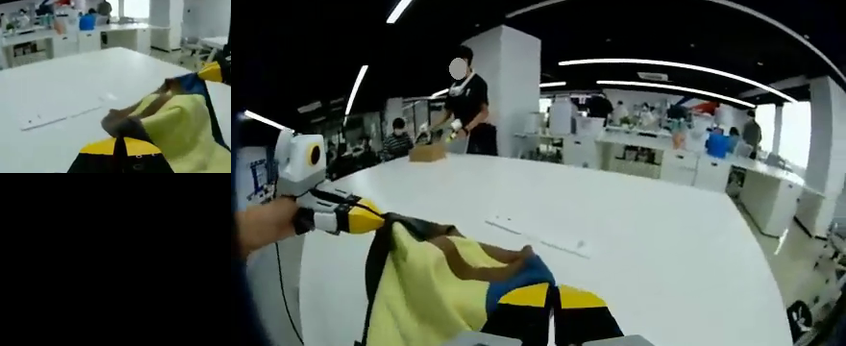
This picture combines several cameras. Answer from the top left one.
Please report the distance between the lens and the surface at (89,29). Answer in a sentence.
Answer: It's 2.39 meters away.
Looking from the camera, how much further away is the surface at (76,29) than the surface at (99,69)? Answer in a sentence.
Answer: Depth difference is 1.52 meters.
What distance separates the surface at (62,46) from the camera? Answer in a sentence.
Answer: The surface at (62,46) sits about 2.13 meters away.
